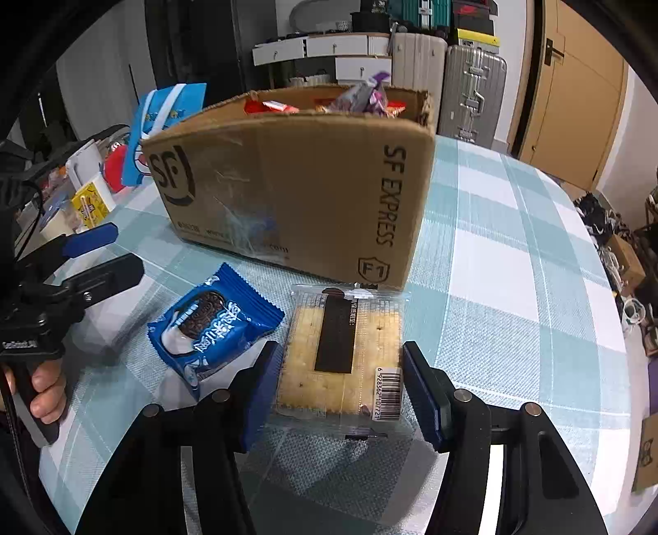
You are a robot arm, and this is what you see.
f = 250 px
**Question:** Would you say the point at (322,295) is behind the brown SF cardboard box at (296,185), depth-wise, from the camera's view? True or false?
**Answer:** true

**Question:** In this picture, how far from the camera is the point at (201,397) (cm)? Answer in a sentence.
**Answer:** It's roughly 13.2 cm from the lens.

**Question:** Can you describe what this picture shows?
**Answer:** A black gripper reaches over a table with a checked cloth, where a pack of crackers, a blue snack packet and a cardboard box sit, with suitcases and a wooden door in the background.

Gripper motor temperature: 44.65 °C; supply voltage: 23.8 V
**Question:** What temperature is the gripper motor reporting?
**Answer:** The gripper motor is reporting 44.65 °C.

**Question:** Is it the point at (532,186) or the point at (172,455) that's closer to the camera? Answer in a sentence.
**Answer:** The point at (172,455) is in front.

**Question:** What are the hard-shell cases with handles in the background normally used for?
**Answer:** They are normally used for carrying clothes and belongings when travelling.

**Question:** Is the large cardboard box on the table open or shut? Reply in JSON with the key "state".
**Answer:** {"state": "open"}

